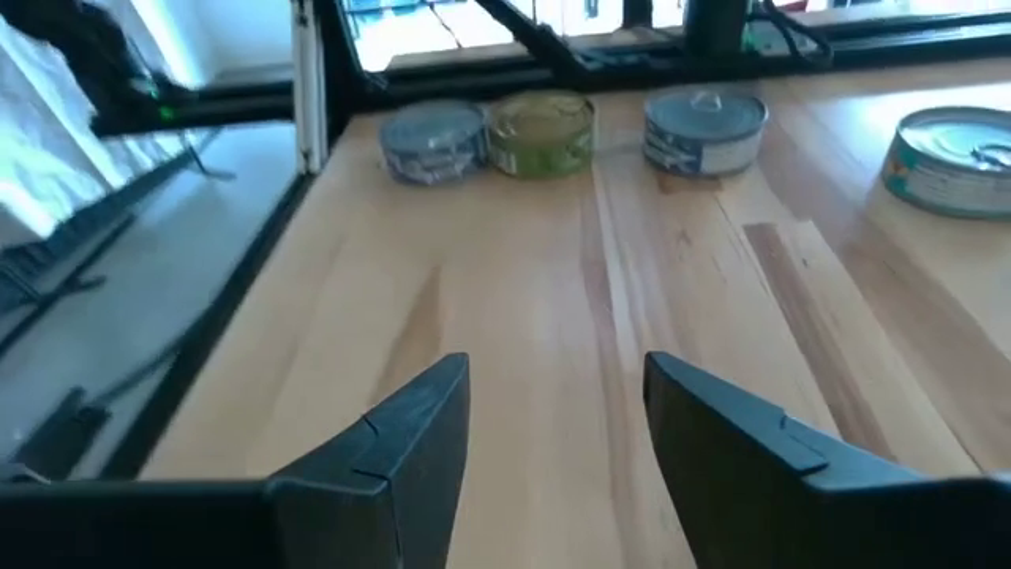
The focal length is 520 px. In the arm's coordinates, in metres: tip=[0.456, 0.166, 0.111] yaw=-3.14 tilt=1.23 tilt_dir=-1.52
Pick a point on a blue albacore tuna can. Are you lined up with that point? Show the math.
Blue albacore tuna can: at (703, 124)
Spot straight below the gripper: below the picture
Error right in the picture ≈ 0.111 m
Error up in the picture ≈ 0.281 m
Picture right, in the arm's axes = (cos(yaw), sin(yaw)) = (cos(-3.14), sin(-3.14)) = (-1.000, -0.002)
Picture up, in the arm's axes = (-sin(yaw), cos(yaw)) = (0.002, -1.000)
Move = error right × picture right + error up × picture up = 0.111 × (-1.000, -0.002) + 0.281 × (0.002, -1.000) = (-0.110, -0.281) m
New position = tip + move = (0.456, 0.166) + (-0.110, -0.281) = (0.346, -0.115) m
Length of the move = √((-0.110)² + (-0.281)²) = 0.302 m
Lined up (within 0.02 m)? 0.302 ≥ 0.02, so no
